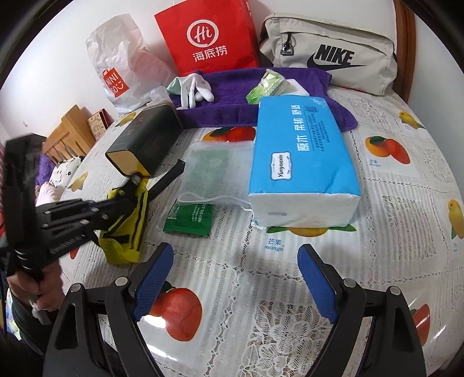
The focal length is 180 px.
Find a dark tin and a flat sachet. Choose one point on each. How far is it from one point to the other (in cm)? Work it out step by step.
Dark tin: pixel (145, 139), depth ≈ 21.7 cm
Flat sachet: pixel (188, 217), depth ≈ 18.2 cm
Offset in the image plane ≈ 12.8 cm
Depth offset = 21.7 - 18.2 = 3.5 cm
Total distance = √(offset in the image plane² + depth offset²) = √(12.8² + 3.5²) = 13.3 cm
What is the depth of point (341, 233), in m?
0.144
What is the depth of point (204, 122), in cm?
27.8
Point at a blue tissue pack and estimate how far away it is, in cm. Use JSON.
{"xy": [298, 156], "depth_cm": 13.1}
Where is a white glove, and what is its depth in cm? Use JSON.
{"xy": [194, 90], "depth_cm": 32.5}
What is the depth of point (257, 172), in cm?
13.5
